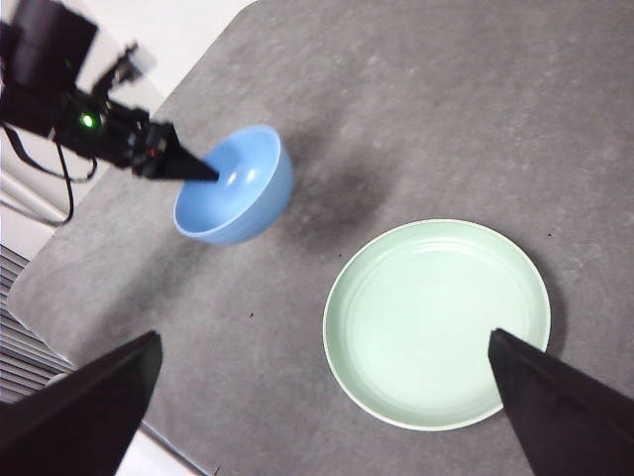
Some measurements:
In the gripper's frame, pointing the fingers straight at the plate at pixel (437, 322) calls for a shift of 10.1 cm to the right and 14.7 cm down.
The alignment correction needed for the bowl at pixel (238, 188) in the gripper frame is 9.9 cm to the left and 6.1 cm down.
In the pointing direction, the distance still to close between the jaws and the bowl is 39.1 cm.
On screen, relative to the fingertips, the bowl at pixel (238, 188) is higher.
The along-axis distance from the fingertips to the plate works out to 24.5 cm.
